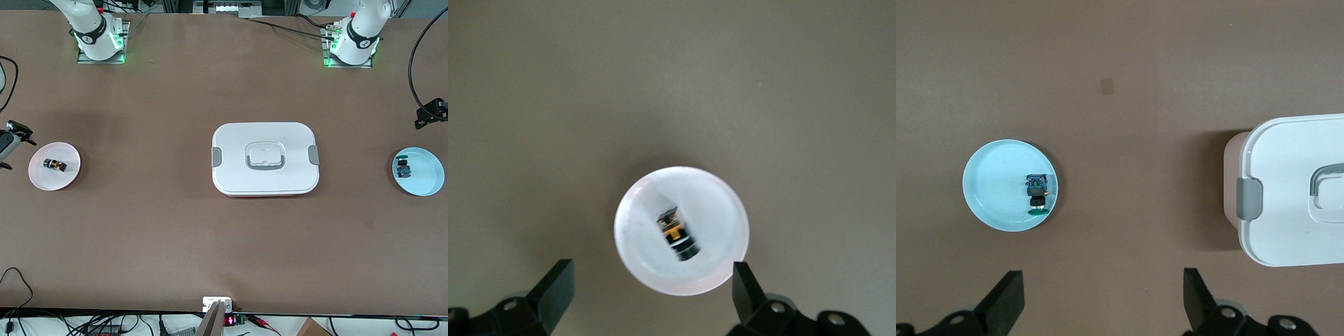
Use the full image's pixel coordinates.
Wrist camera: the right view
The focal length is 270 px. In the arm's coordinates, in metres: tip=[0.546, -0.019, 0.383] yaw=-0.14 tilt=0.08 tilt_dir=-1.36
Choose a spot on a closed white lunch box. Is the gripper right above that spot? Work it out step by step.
Closed white lunch box: at (1295, 190)
Where the gripper would land: (1111, 170)
Offset right in the picture: about 0.278 m
Offset up in the picture: about -0.011 m
Picture right, in the arm's axes = (cos(yaw), sin(yaw)) = (cos(-0.14), sin(-0.14)) = (0.990, -0.140)
Picture up, in the arm's axes = (-sin(yaw), cos(yaw)) = (0.140, 0.990)
Move = offset right * picture right + offset up * picture up = 0.278 * (0.990, -0.140) + (-0.011) * (0.140, 0.990) = (0.274, -0.050) m
Target = tip + move = (0.546, -0.019) + (0.274, -0.050) = (0.820, -0.069) m
Length of the move = sqrt(0.274^2 + (-0.050)^2) = 0.279 m
Lined up (within 0.02 m)? 0.279 >= 0.02, so no
